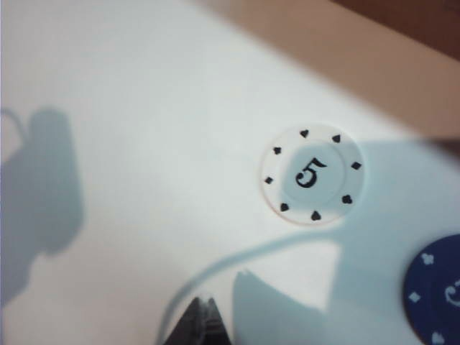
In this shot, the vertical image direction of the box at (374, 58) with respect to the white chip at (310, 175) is up.
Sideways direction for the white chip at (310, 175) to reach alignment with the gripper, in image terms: left.
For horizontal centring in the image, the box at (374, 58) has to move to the left.
